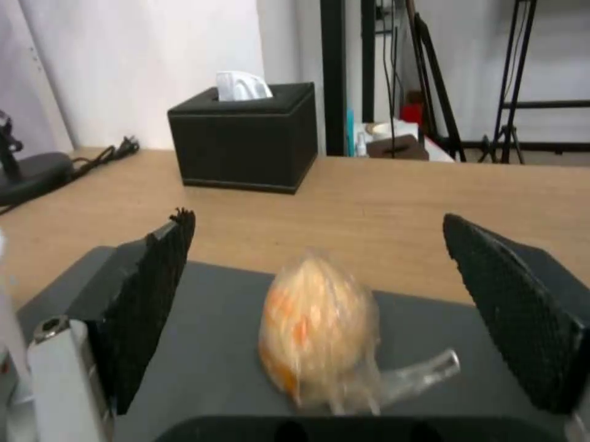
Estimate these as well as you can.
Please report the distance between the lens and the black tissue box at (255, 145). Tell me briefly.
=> The estimated depth of the black tissue box at (255, 145) from the camera is 414 mm.
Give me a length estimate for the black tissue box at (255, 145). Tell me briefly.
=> Judging from the image, the black tissue box at (255, 145) is about 221 mm long.
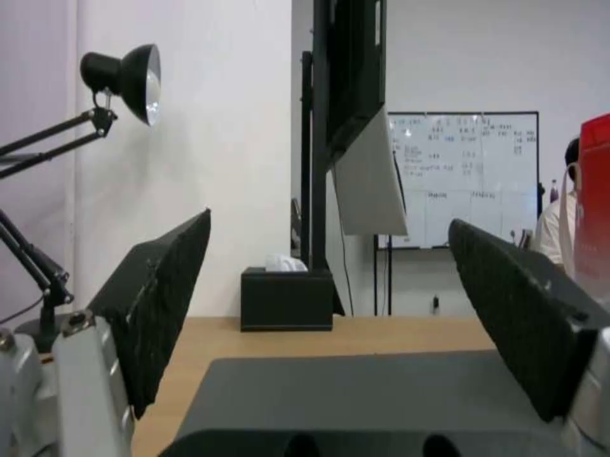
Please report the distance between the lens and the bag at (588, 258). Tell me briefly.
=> The estimated depth of the bag at (588, 258) from the camera is 391 mm.
